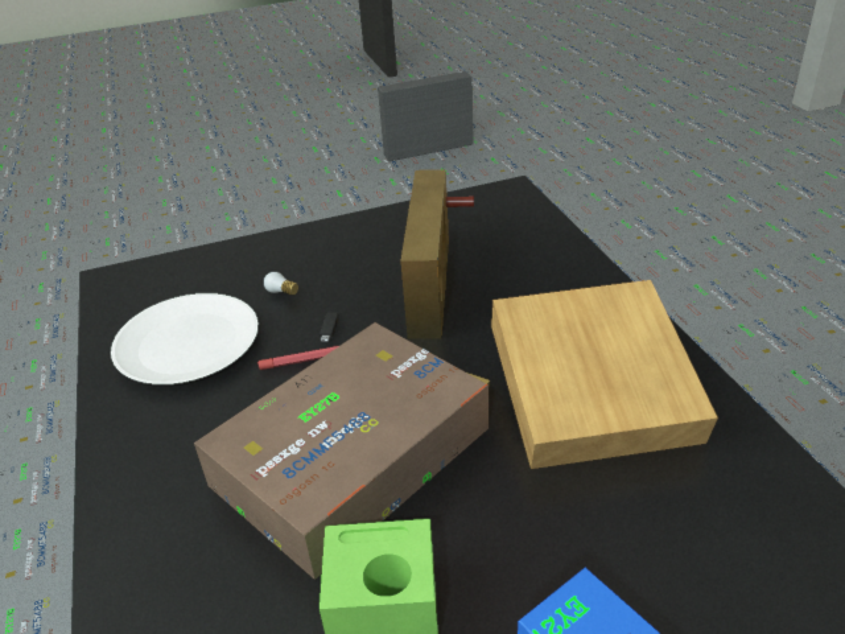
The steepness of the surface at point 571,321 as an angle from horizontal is 11 deg.
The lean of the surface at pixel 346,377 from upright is 90 deg.
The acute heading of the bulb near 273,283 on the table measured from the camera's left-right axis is 31 deg.
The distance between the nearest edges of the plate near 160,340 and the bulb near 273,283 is 0.03m.
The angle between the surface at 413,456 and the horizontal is 89 deg.
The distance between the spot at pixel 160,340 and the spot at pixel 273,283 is 0.14m.
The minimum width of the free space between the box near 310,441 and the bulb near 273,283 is 0.16m.
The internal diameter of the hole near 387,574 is 0.03m.
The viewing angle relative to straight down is 53 deg.
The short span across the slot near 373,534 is 0.01m.
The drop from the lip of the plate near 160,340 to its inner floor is 0.01m.
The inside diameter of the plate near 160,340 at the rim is 0.14m.
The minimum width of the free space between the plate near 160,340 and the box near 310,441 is 0.11m.
